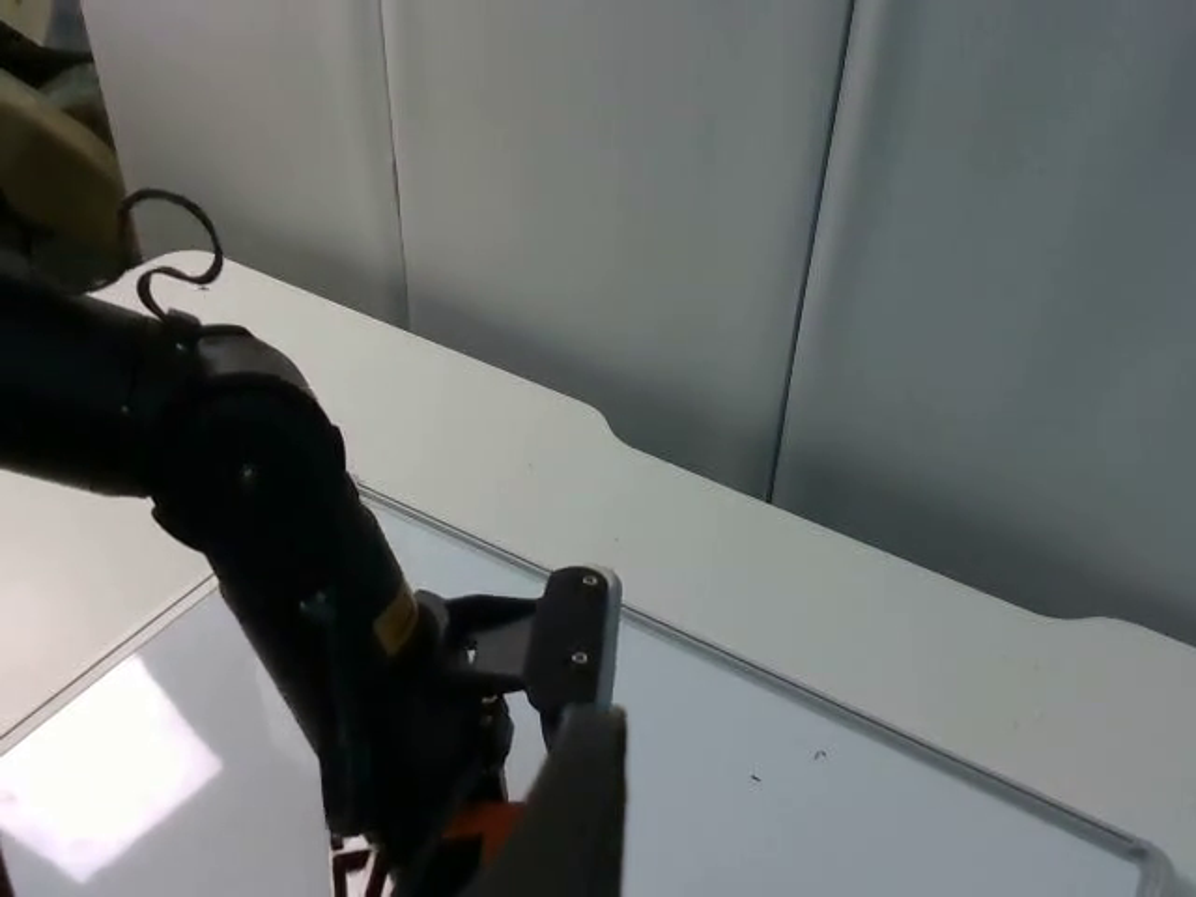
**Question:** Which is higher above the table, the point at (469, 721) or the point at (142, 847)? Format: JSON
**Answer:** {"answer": "point at (469, 721)"}

